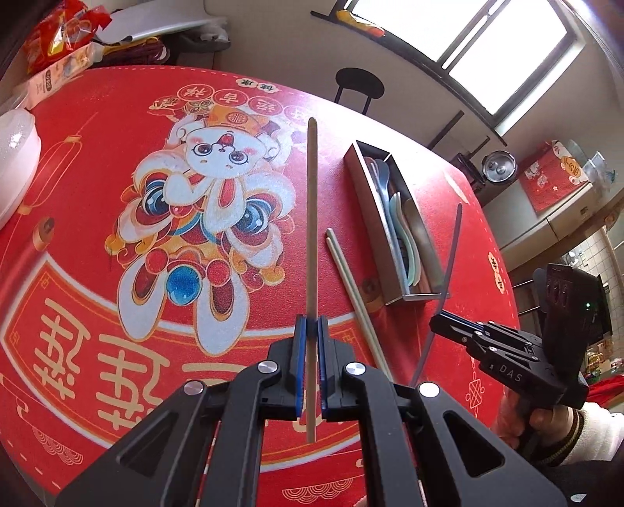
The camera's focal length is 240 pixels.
Prompt: Could you estimate how far the surface at column 289, row 68 is from the camera, in centimeters?
Response: 92.2 cm

Prompt: Am I right that the surface at column 486, row 249 is closer to the camera than the surface at column 416, row 119, or not?
Response: Yes

Prompt: How much distance separates the camera from the surface at column 243, row 128, in centimeters?
Response: 33.4 cm

Prompt: Estimate the depth separation of the surface at column 132, row 277 relative to the surface at column 319, row 346. I need it in centimeters.
Response: 8.8 cm

